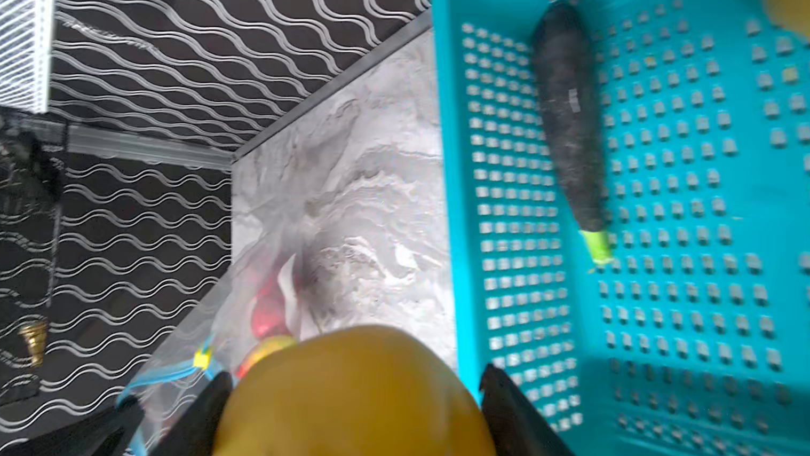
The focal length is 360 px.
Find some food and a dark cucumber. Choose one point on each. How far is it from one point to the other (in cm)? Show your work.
Food: pixel (352, 429), depth ≈ 6.6 cm
Dark cucumber: pixel (563, 50), depth ≈ 23.9 cm
Difference across the image ≈ 18.8 cm
Depth difference = 23.9 - 6.6 = 17.3 cm
Straight-line distance = sqrt(difference across the image^2 + depth difference^2) = sqrt(18.8^2 + 17.3^2) = 25.5 cm
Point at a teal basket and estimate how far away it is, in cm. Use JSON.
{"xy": [698, 360], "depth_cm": 20.6}
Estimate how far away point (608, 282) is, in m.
0.240
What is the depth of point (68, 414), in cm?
57.2
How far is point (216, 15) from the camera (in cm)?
42.1
